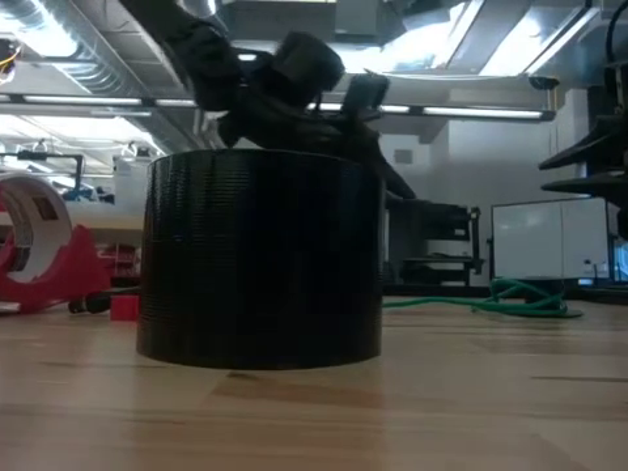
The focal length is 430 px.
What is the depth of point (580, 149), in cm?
40.8
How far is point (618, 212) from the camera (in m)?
0.455
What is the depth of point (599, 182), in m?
0.417
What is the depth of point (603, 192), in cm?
40.9
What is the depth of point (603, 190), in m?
0.408
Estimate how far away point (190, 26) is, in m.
0.436
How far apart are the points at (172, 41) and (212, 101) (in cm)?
6.8
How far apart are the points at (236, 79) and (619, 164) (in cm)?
42.3
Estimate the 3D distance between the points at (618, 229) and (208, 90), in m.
0.457
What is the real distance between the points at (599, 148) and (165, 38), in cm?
43.5
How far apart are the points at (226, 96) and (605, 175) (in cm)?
40.1
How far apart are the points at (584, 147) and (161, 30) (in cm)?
43.1
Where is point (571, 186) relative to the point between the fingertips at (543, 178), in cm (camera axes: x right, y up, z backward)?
1.9, -1.0, 1.5
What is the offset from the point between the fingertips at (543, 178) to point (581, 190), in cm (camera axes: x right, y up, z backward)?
2.8, -1.4, 1.7
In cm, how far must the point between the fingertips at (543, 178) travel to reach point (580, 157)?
3.8
